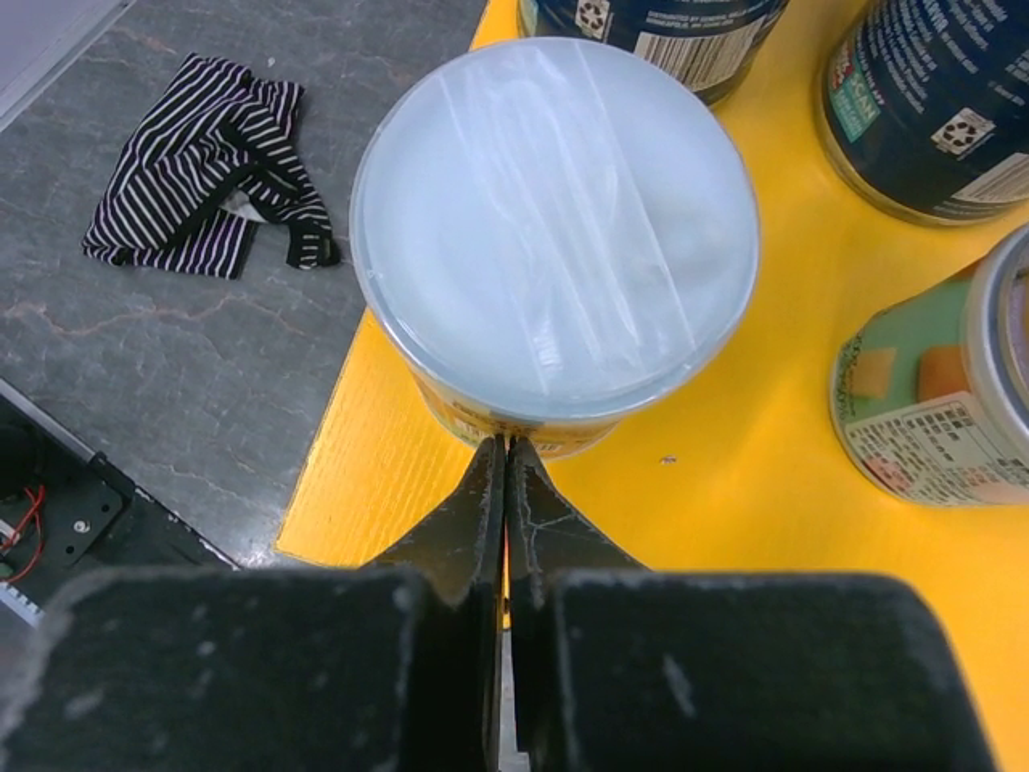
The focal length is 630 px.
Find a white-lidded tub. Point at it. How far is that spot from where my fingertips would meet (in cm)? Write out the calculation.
Where the fingertips would meet: pixel (506, 459), depth ≈ 14.9 cm
White-lidded tub: pixel (555, 209), depth ≈ 10.9 cm
Ahead = object depth - fingertip depth = 10.9 - 14.9 = -4.0 cm
Right of the fingertips ≈ 0.9 cm
Down from the fingertips ≈ -4.8 cm
Distance = √(ahead² + right² + down²) = √((-4.0)² + 0.9² + (-4.8)²) = 6.3 cm
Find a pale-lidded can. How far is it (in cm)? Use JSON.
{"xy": [930, 381], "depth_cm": 14.6}
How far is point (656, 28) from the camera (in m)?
0.168
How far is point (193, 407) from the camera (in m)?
0.533
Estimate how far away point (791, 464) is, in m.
0.191
